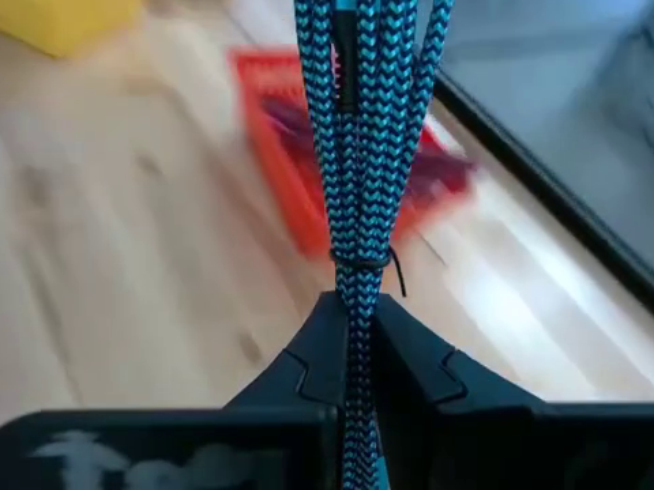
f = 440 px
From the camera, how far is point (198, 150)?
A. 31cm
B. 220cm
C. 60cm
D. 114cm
A

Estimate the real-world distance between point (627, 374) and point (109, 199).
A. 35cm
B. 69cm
A

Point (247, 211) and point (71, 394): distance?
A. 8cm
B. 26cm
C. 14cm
C

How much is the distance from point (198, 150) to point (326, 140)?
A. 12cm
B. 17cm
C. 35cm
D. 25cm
D

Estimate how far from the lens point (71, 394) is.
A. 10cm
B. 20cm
B

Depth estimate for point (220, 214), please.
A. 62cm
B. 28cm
B

